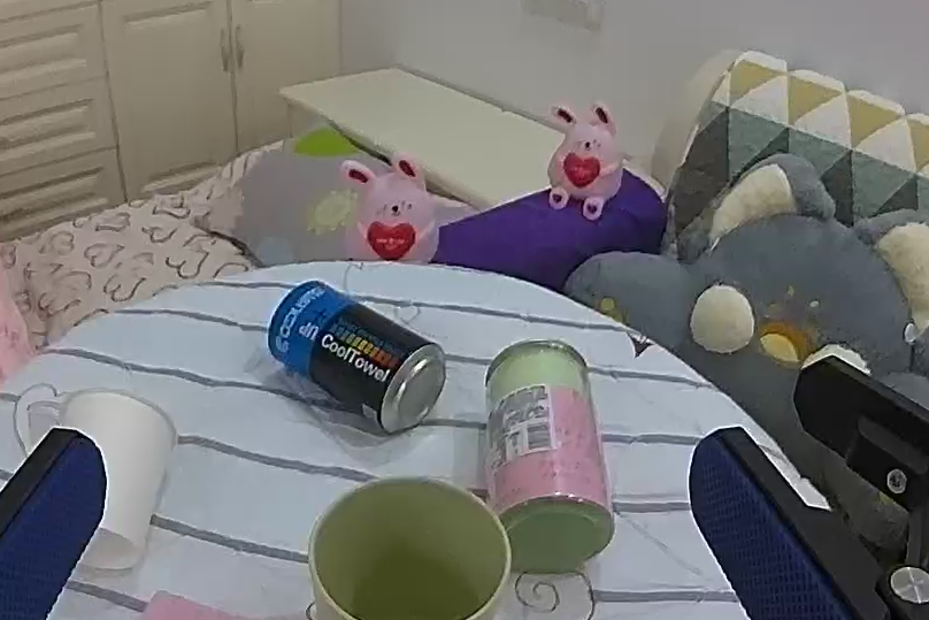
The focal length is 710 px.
[request] Taking horizontal pixel position as a number rising toward the right, does the pink can at (545, 461) score higher than the blue can at (373, 364)?
A. yes
B. no
[reply] A
[request] Suppose the white paper cup at (130, 430) gets carried past the pink can at (545, 461) to its far side. Would it go left or right across the image?
A. right
B. left
[reply] A
[request] If the pale green cup at (411, 560) had been mistakenly moved to exactly where the white paper cup at (130, 430) is, which way would it need to go back in the image, right or left?
A. left
B. right
[reply] B
